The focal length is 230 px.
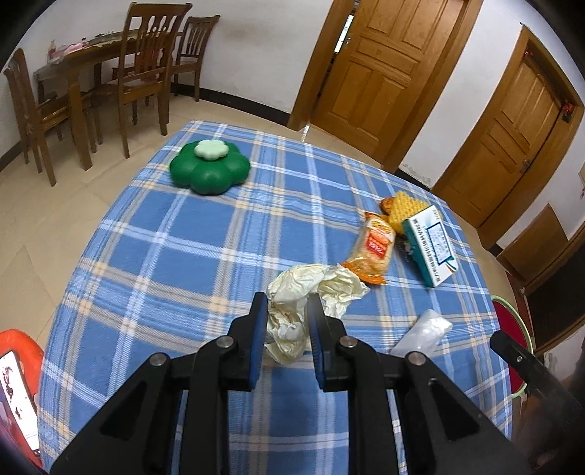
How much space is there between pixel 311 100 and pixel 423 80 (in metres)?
0.980

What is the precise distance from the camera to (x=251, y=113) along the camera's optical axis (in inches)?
69.92

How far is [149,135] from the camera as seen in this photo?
1229 millimetres

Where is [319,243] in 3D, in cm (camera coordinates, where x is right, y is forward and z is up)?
(3.1, 23.1, -0.2)

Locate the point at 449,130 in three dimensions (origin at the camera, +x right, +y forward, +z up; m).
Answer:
(1.207, 1.221, 0.835)

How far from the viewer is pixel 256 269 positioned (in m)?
0.192

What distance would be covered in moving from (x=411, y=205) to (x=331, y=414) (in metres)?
0.253

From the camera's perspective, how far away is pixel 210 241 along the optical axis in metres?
0.196

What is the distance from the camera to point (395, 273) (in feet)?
0.773

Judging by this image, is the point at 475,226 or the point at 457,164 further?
the point at 475,226

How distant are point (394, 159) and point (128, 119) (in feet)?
7.343

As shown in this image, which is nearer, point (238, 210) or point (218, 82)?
point (238, 210)

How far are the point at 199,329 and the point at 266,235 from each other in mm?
109

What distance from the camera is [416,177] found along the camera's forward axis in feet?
5.264

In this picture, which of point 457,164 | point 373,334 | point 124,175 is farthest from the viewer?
point 457,164

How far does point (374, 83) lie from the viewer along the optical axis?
56.99 inches

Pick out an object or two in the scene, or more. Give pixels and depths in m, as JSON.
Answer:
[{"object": "crumpled paper wad", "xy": [294, 296], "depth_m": 0.114}, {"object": "bench", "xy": [176, 263], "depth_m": 0.172}]

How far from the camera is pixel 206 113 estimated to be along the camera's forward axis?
5.294 ft
